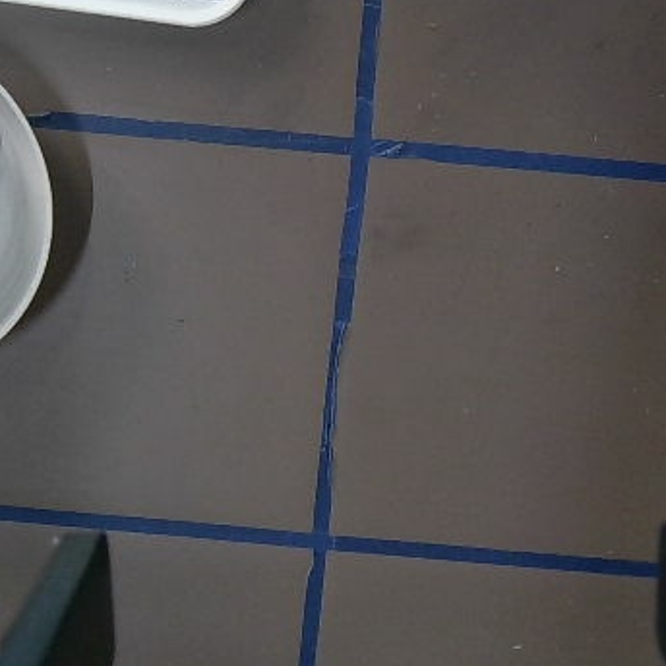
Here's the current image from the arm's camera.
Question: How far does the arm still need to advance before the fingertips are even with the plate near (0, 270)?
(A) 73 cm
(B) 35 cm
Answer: (B) 35 cm

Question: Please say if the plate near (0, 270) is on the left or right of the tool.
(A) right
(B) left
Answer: (B) left

